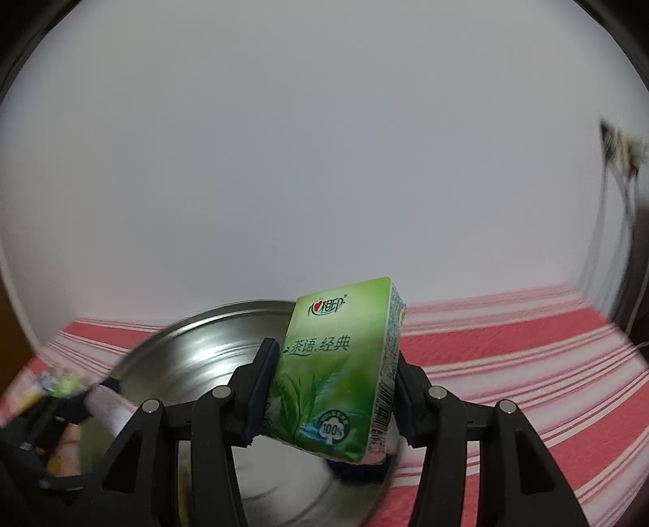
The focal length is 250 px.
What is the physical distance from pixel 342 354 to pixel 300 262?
250mm

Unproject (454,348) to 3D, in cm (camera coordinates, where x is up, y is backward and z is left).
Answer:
(-9.4, -26.7, -16.2)

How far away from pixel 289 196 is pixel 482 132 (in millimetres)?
256

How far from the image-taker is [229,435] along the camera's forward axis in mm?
64

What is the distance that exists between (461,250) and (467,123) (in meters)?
0.171

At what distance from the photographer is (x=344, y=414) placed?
0.244ft

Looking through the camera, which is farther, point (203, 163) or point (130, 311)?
point (130, 311)

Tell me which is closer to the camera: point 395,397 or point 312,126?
point 395,397

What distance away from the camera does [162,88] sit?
20.8 cm

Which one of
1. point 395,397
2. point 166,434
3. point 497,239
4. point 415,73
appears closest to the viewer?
point 166,434

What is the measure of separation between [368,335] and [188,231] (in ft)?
1.033

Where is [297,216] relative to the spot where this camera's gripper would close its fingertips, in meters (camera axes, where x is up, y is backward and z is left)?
(0.106, -0.170, 0.032)

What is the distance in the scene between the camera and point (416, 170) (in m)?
0.261

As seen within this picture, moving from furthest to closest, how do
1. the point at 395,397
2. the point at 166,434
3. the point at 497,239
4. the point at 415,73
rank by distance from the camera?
the point at 497,239
the point at 415,73
the point at 395,397
the point at 166,434

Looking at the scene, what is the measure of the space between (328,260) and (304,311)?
0.726 feet

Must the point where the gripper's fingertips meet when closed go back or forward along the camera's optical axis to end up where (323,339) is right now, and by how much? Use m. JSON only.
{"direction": "back", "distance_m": 0.035}

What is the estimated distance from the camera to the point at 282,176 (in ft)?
0.903

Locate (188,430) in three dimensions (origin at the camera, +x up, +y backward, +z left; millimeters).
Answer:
(-54, -63, 46)

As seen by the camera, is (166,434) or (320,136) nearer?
(166,434)

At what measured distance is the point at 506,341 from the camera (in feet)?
0.831

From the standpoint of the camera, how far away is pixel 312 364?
0.294 feet

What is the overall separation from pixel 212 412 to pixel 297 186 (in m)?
0.261

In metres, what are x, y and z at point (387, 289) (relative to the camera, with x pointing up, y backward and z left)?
(-0.006, -0.094, -0.025)

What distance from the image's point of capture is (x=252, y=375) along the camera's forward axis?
90mm

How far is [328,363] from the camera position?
0.087 meters

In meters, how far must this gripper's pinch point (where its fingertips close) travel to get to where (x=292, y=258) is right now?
0.209

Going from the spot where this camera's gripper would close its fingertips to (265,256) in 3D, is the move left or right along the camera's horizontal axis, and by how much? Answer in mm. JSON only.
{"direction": "left", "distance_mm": 77}
